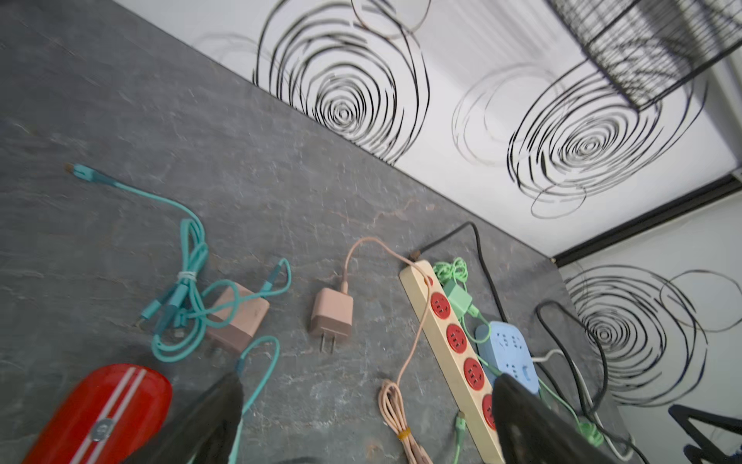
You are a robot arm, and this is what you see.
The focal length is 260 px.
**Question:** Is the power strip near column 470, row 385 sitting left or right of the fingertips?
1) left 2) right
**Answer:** 2

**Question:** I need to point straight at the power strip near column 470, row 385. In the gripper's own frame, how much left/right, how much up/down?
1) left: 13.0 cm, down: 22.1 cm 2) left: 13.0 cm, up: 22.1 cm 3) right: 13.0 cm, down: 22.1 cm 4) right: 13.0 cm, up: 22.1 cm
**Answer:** 3

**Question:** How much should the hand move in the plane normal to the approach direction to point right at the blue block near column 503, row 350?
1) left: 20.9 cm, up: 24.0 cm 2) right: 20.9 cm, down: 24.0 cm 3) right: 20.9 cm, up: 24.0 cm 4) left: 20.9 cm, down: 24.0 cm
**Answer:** 2

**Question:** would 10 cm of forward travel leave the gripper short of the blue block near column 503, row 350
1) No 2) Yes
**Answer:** 2

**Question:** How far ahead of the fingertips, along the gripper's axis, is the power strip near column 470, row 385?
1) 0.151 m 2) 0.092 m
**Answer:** 1

